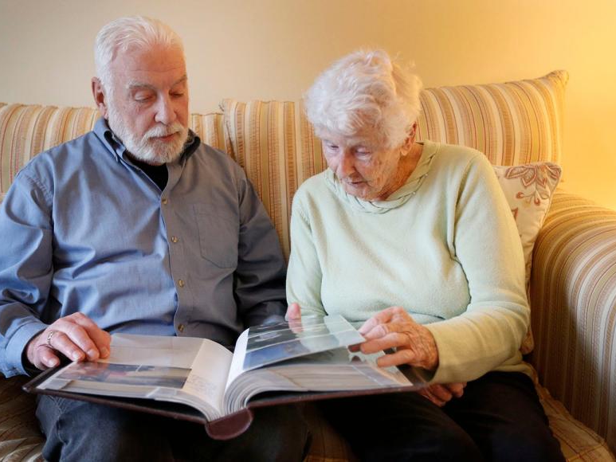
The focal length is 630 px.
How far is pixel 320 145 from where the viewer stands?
5.79 feet

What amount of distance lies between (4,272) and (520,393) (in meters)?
1.13

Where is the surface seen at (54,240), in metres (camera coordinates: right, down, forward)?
(-0.60, 0.02, 1.46)

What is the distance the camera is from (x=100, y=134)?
154 centimetres

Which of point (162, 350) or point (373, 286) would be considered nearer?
point (162, 350)

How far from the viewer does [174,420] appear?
1.19 m

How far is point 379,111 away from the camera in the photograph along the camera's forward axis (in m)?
1.26

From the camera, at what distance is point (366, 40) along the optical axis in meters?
2.11

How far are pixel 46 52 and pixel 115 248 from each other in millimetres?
1006

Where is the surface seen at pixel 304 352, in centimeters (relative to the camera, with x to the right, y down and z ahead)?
(0, 18, 94)

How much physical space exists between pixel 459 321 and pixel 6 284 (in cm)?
98

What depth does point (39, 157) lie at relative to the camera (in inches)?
59.8

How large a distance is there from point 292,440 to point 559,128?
1269mm

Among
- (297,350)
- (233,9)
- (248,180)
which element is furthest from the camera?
(233,9)

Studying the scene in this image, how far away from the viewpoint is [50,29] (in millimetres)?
2074

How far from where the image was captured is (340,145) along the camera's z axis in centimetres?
130

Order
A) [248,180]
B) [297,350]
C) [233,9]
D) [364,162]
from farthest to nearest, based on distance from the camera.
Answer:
[233,9] → [248,180] → [364,162] → [297,350]

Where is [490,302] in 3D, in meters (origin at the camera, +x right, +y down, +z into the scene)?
(0.36, 0.14, 1.25)

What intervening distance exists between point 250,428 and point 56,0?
63.9 inches

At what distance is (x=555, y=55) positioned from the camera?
2.16 metres

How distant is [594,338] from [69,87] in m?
1.76

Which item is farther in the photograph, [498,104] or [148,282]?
[498,104]

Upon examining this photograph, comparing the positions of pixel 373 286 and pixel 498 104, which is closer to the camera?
pixel 373 286
